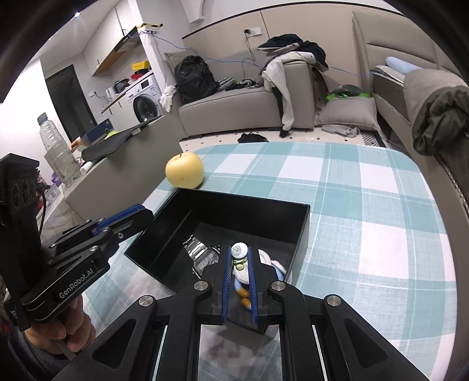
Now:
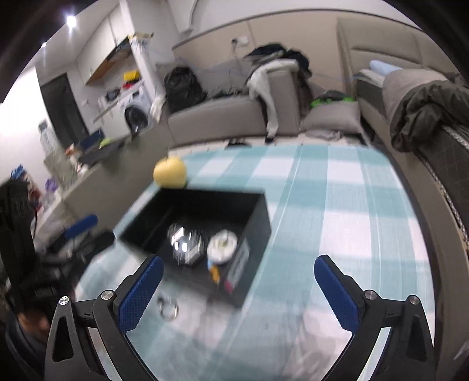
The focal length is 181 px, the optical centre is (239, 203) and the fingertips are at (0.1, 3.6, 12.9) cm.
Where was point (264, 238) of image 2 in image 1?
[302, 257]
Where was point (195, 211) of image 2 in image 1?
[218, 219]
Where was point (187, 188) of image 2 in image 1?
[204, 188]
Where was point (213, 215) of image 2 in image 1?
[240, 226]
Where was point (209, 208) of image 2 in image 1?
[235, 218]
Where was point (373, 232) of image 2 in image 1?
[409, 250]
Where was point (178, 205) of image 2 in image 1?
[198, 211]
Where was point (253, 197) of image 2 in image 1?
[300, 210]
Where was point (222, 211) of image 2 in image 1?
[253, 222]
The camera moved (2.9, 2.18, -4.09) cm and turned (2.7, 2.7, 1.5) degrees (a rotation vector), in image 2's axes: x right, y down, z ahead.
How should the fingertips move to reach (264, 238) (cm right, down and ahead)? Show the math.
In image 1: (302, 257)
Lens distortion: too large to triangulate
Depth by eye ≈ 21.6 cm
Right of the camera = (x − centre x) × depth ÷ focal length = (264 − 239) × 21.6 ÷ 181 = 3.0 cm
Down from the camera = (y − centre y) × depth ÷ focal length = (238 − 203) × 21.6 ÷ 181 = 4.2 cm
Offset = (right, down, depth) − fingertips = (3.0, 4.2, 21.6) − (0.1, 3.6, 12.9) = (2.9, 0.6, 8.7) cm
Would the fingertips close on that exact spot? no
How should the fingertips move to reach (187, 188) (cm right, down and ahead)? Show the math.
In image 1: (204, 188)
Lens distortion: small
Corrected for the turn = (204, 188) rotated by (-2.7, -2.7, -1.5) degrees = (195, 197)
Parallax in y = 197 − 188 = 9 px, too small to triangulate
Depth by eye ≈ 24.6 cm
Right of the camera ≈ -7.3 cm
Down from the camera ≈ -2.1 cm
Offset = (right, down, depth) − fingertips = (-7.3, -2.1, 24.6) − (0.1, 3.6, 12.9) = (-7.4, -5.7, 11.7) cm
Would the fingertips close on that exact spot? no
